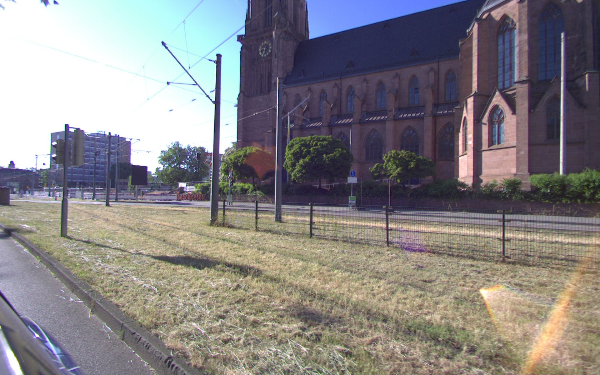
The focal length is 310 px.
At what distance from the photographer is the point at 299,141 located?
121 feet

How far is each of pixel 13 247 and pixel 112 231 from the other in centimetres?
315

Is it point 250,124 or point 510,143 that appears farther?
point 250,124

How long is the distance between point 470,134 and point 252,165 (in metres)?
25.7

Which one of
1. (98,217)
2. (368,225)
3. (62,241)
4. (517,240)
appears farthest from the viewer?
(98,217)

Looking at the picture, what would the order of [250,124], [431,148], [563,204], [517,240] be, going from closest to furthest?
[517,240]
[563,204]
[431,148]
[250,124]

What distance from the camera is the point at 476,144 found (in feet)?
106

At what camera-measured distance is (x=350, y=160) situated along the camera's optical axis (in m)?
35.7

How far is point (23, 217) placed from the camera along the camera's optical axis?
48.4 ft

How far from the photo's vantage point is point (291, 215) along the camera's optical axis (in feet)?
66.1

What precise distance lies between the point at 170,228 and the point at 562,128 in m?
32.9

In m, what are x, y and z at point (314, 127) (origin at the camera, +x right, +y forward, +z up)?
(3.12, 50.20, 9.16)

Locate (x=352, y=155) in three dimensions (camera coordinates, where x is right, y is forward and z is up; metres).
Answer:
(6.83, 37.01, 3.62)

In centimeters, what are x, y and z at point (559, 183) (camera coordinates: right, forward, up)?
(1908, 2249, 18)

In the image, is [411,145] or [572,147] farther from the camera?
[411,145]

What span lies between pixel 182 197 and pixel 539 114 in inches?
1833

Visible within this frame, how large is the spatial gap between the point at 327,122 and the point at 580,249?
4213cm

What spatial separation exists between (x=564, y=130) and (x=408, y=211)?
12.6 meters

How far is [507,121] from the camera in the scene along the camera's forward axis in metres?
29.7

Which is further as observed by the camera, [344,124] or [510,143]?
[344,124]

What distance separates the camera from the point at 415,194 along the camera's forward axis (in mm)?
29052

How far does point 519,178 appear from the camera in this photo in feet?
80.2

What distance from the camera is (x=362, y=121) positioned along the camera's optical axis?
46528 millimetres
